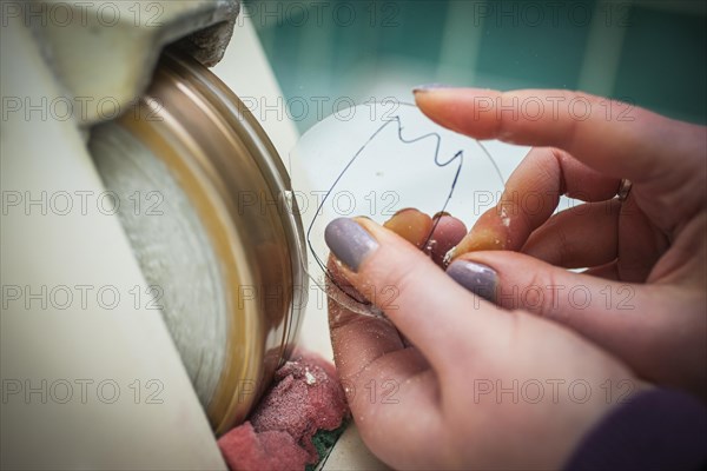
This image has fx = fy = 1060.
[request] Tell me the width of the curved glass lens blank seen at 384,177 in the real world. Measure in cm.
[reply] About 6.1 cm.
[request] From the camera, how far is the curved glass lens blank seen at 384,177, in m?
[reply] I'd estimate 0.311 m.
